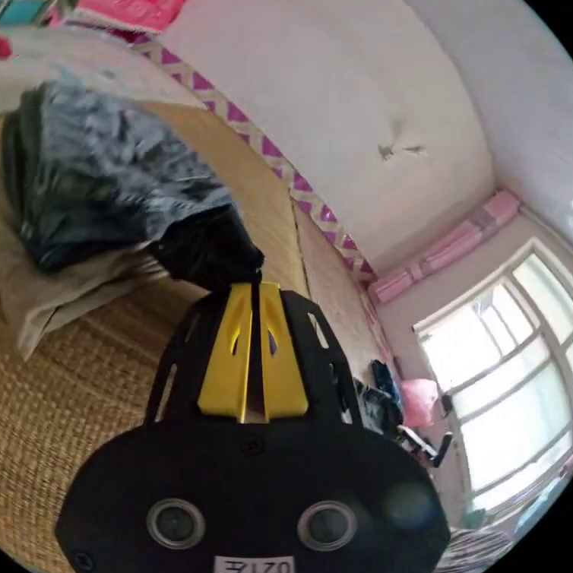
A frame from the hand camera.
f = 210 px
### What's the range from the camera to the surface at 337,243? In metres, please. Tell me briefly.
2.17 meters, roughly.

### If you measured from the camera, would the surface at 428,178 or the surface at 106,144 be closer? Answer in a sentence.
The surface at 106,144 is nearer.

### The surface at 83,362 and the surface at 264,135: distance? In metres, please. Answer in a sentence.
It comes to 1.84 meters.

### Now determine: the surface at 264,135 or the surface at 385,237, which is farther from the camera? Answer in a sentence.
It would be the surface at 385,237.

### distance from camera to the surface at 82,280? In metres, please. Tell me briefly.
Maybe 0.16 meters.

